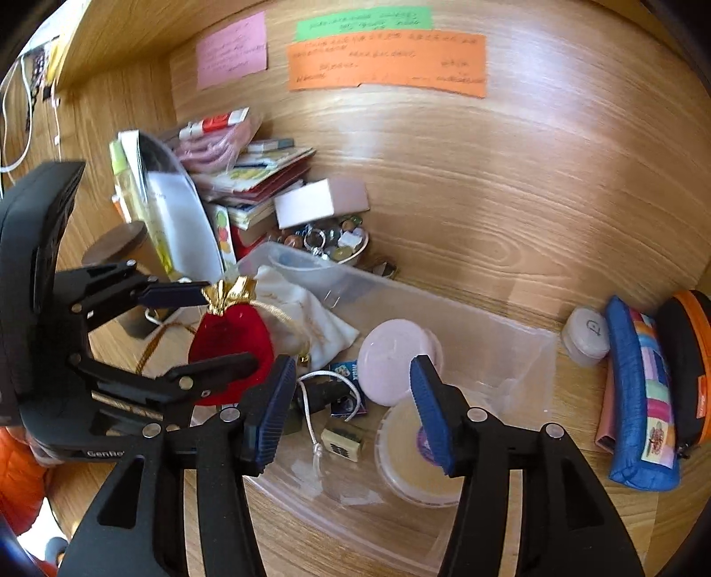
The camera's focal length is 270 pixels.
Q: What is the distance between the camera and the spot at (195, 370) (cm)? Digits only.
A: 11.4
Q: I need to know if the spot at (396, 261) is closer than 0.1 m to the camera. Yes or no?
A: No
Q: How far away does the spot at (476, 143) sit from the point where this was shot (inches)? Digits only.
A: 8.0
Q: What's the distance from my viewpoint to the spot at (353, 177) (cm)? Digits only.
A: 28.6
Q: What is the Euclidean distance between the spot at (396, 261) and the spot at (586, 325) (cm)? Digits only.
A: 23.6
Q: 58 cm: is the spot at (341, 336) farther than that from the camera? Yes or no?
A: No
